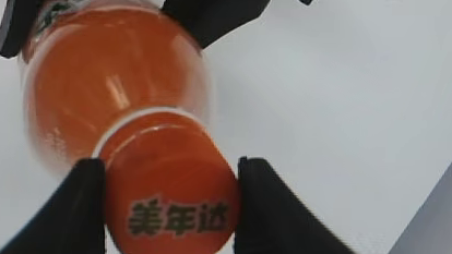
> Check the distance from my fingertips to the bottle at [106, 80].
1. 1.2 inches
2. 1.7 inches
2.
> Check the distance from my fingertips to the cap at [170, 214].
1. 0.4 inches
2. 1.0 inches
1.
